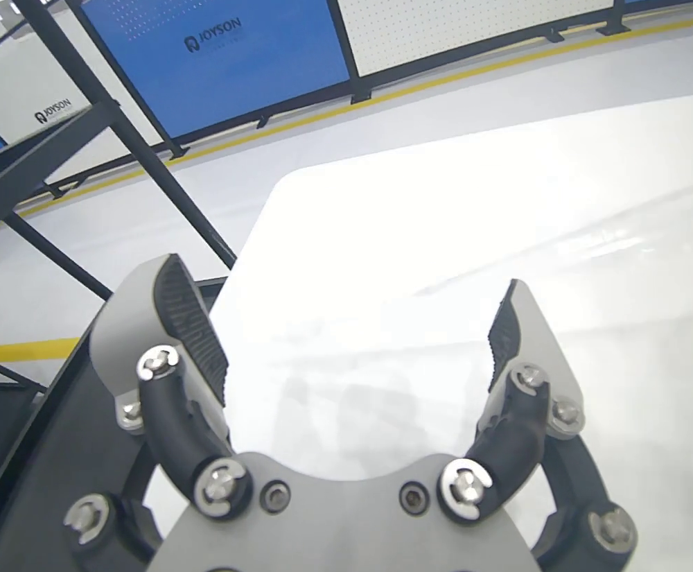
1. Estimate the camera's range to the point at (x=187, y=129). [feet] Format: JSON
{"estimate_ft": 7.3}
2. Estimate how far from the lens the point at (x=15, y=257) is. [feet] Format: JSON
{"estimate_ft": 6.7}
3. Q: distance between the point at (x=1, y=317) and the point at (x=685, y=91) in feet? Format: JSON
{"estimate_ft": 10.9}
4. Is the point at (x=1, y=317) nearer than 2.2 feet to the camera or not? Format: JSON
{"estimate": false}
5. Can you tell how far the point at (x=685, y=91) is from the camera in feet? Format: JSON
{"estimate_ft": 3.8}
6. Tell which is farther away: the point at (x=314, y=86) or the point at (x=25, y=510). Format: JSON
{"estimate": "point at (x=314, y=86)"}
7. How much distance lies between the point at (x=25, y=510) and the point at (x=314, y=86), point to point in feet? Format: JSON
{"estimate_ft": 7.3}
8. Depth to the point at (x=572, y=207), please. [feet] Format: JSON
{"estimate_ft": 0.8}
